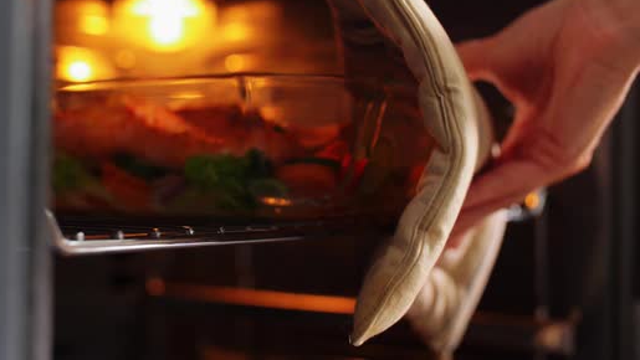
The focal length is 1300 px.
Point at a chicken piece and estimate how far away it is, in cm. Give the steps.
Position in the image: (164, 132)
Opposite edges: (55, 127), (298, 147)
Apparent size = √((298 − 55)² + (147 − 127)²) = 244 px
Actual size ≈ 18.1 cm
Distance = focal length × actual size ÷ apparent size = 1300 × 18.1 ÷ 244 = 96.4 cm
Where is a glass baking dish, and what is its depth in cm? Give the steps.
Position in the image: (235, 149)
Opposite edges: (52, 157), (429, 145)
Apparent size = √((429 − 52)² + (157 − 145)²) = 377 px
Actual size ≈ 26.9 cm
Distance = focal length × actual size ÷ apparent size = 1300 × 26.9 ÷ 377 = 92.8 cm
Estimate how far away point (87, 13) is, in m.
1.07
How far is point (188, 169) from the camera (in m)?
0.94
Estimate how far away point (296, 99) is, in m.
0.91
